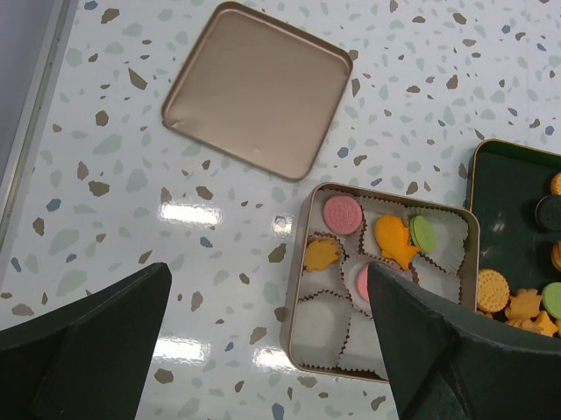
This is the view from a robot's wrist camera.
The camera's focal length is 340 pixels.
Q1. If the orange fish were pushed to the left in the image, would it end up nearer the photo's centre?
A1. Yes.

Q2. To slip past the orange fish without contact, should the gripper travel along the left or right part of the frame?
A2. Left.

